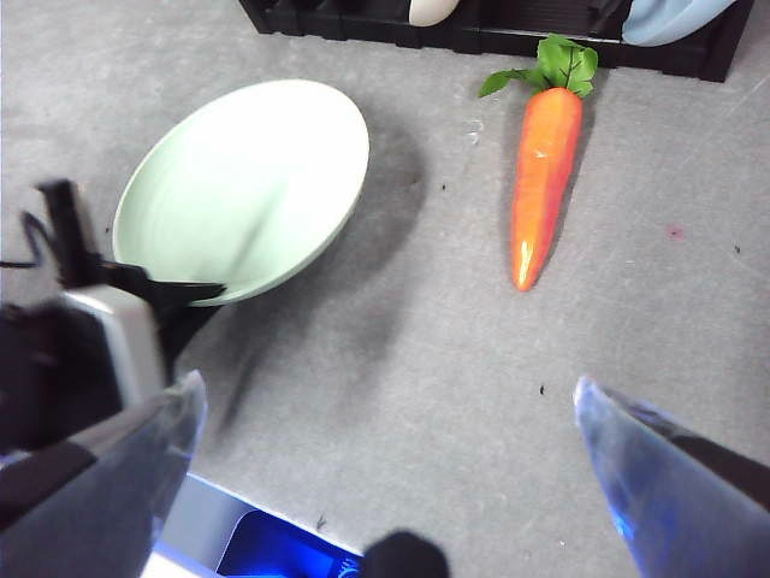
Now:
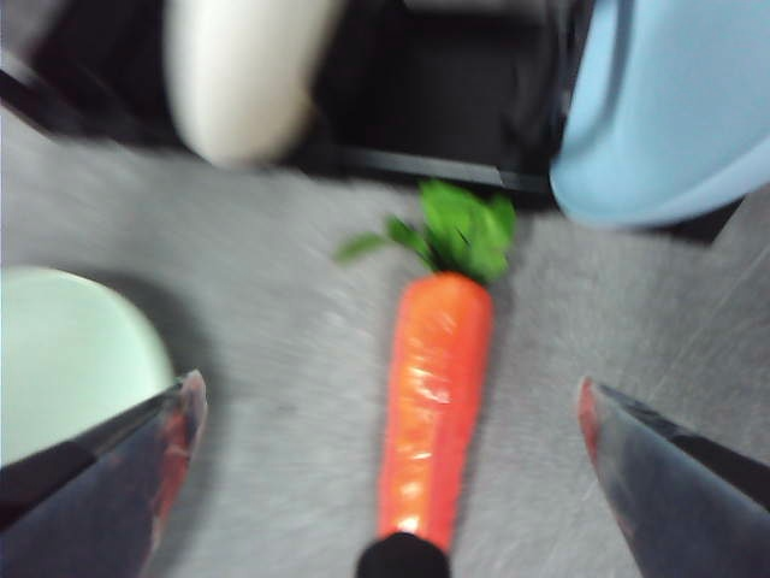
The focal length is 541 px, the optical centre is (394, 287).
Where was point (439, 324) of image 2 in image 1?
[548, 115]
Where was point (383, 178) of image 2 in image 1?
[506, 48]
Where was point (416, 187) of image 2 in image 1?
[528, 55]
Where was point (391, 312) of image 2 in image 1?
[511, 130]
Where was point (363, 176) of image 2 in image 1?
[491, 51]
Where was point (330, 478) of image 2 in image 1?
[472, 222]
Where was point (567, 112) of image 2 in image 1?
out of view
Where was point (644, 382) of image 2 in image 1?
[676, 159]
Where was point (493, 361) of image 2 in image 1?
[579, 154]
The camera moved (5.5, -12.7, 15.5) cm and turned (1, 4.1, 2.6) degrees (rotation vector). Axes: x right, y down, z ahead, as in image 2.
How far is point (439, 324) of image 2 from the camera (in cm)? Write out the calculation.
Same point in image 1: (548, 115)
Lens distortion: small
Without the rotation = (548, 115) rotated by (-1, -4.1, -2.6) degrees = (499, 122)
Parallax in y = 122 - 324 = -202 px
Pixels from centre = 122 - 287 = -165 px
Depth = (focal length * move down - pixels from centre * move ahead) / parallax = (541 * (-12.7) - (-165) * 15.5) / (-202) = (-6870.7 - (-2557.5)) / (-202) = -4313.2 / (-202) = 21.4 cm
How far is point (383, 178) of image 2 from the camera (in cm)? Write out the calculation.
Same point in image 1: (506, 48)
Lens distortion: small
Without the rotation = (506, 48) rotated by (-1, -4.1, -2.6) degrees = (455, 58)
Parallax in y = 58 - 178 = -120 px
Pixels from centre = 58 - 287 = -229 px
Depth = (focal length * move down - pixels from centre * move ahead) / parallax = (541 * (-12.7) - (-229) * 15.5) / (-120) = (-6870.7 - (-3549.5)) / (-120) = -3321.2 / (-120) = 27.7 cm
